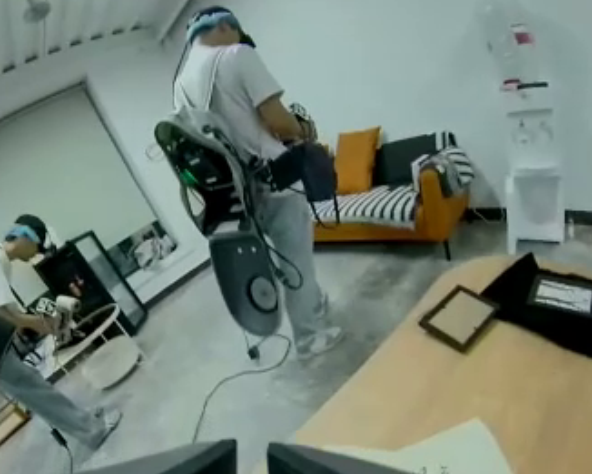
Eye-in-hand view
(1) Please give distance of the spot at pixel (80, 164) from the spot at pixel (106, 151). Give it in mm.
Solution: around 296 mm
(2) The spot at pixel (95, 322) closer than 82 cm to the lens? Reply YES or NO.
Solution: NO
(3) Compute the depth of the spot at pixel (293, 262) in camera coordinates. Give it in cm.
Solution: around 112.2 cm
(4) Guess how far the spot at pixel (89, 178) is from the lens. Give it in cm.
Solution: around 237.2 cm
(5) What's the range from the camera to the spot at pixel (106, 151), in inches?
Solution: around 98.5 in
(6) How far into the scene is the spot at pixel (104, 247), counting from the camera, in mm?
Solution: around 2232 mm
